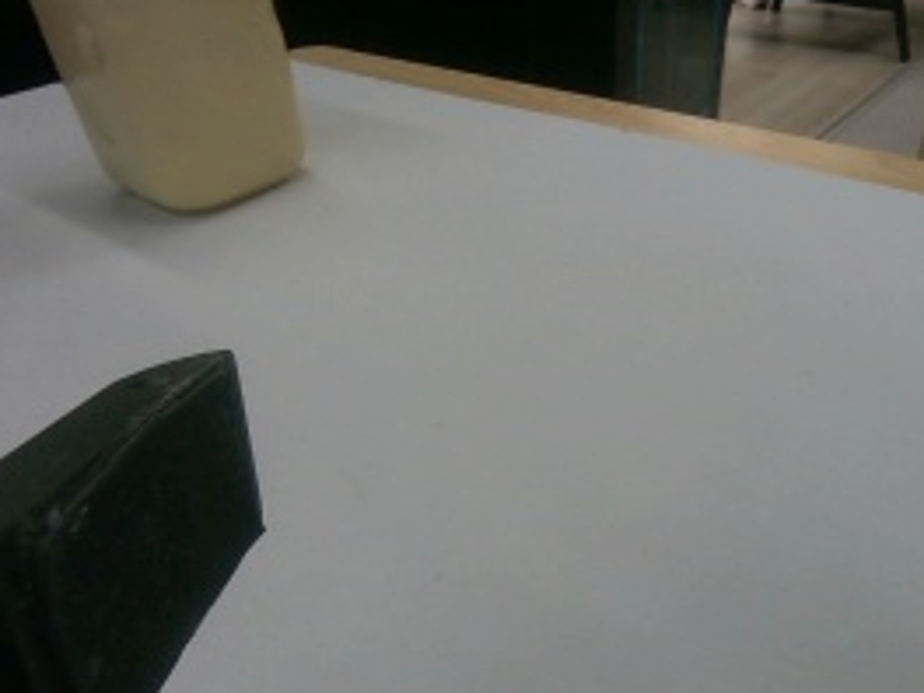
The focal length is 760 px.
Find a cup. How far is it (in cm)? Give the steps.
Pixel: (176, 85)
Edge pixels: (76, 104), (285, 49)
Size in pixels = √((285 - 76)² + (104 - 49)²) = 216 px
Actual size ≈ 9.9 cm
Depth = focal length · actual size / size in pixels = 760 · 9.9 / 216 = 34.8 cm
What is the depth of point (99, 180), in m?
0.41
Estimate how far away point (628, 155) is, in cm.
42.1
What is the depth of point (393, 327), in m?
0.29
